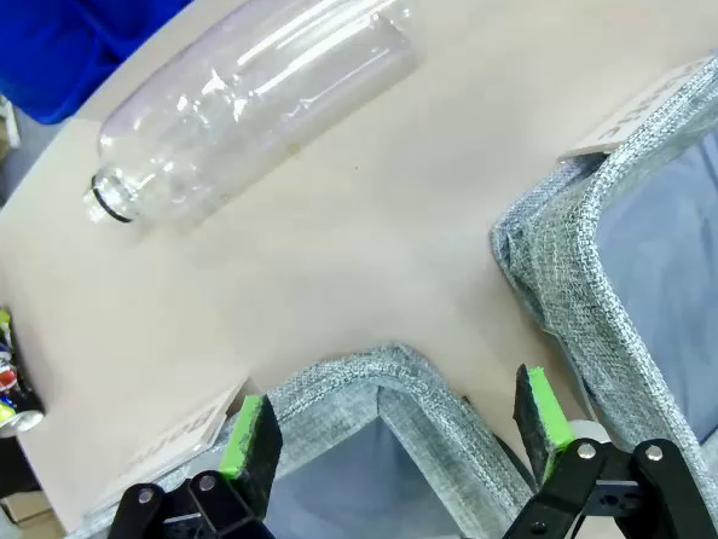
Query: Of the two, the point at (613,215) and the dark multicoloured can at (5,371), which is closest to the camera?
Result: point at (613,215)
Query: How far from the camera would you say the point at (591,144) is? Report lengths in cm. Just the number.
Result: 22.2
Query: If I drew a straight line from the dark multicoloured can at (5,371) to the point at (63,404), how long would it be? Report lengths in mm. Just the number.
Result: 61
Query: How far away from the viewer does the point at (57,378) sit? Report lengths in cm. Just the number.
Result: 30.1
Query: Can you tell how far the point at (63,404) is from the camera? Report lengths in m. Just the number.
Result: 0.297
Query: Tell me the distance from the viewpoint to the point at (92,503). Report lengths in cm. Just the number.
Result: 28.3
